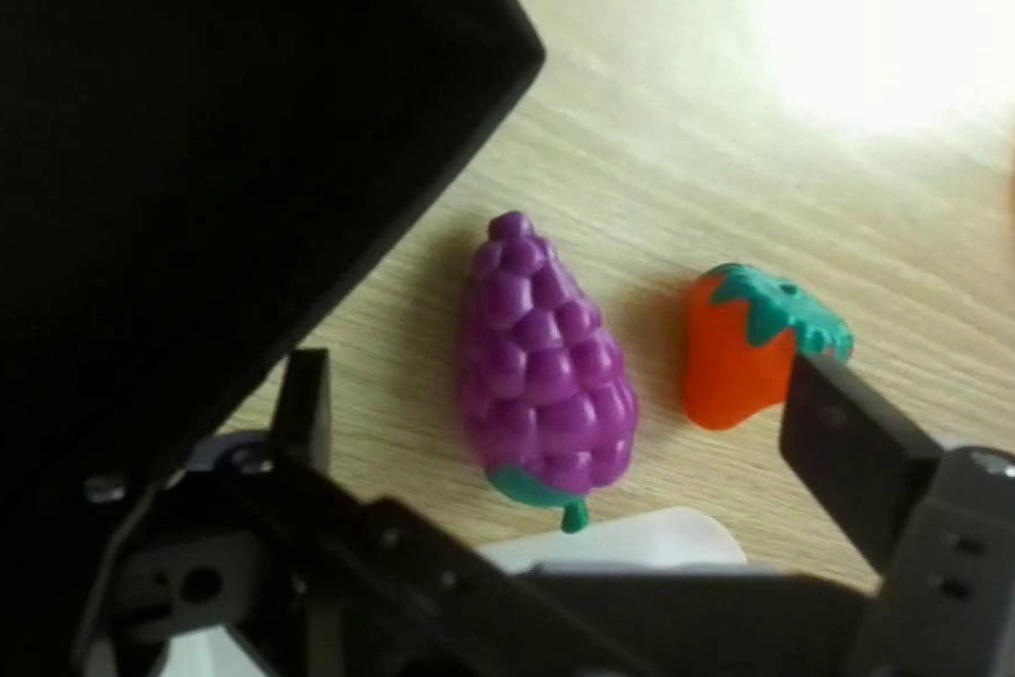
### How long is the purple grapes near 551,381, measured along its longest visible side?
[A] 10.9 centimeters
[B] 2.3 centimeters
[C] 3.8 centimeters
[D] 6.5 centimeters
[D]

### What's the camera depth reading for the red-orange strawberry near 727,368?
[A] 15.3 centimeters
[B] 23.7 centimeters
[B]

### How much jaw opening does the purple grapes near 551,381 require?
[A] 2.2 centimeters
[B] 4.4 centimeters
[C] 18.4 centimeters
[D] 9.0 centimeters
[B]

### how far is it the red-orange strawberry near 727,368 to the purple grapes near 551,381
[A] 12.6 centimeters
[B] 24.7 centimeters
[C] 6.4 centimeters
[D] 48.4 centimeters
[C]

